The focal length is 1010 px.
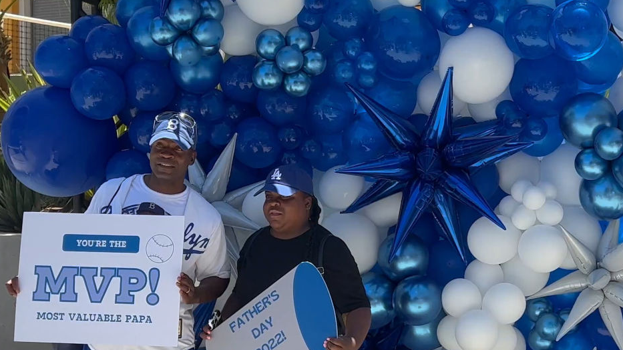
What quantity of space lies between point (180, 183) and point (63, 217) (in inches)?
19.0

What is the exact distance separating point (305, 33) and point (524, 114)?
40.3 inches

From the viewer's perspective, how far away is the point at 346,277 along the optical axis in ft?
13.2

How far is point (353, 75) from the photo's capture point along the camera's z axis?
4.47m

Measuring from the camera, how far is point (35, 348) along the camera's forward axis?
242 inches

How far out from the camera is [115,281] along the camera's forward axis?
3.98m

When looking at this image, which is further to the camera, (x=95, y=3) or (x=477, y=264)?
(x=95, y=3)

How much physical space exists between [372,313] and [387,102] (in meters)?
0.93

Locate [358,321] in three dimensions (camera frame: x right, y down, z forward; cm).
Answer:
(18, 58, 398)

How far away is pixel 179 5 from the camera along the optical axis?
4.44m

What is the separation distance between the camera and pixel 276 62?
4480mm

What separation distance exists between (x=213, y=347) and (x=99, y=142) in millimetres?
1185

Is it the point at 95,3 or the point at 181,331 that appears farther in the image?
the point at 95,3

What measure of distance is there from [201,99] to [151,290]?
108 cm

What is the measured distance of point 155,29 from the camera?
177 inches

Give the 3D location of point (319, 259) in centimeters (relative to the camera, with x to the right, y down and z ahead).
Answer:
(3, 34, 404)

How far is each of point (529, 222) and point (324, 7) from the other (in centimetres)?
131

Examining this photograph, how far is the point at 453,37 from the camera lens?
4.38 meters

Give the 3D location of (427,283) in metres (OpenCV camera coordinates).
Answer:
(0.50, 0.47, 4.33)

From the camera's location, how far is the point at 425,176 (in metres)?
4.20
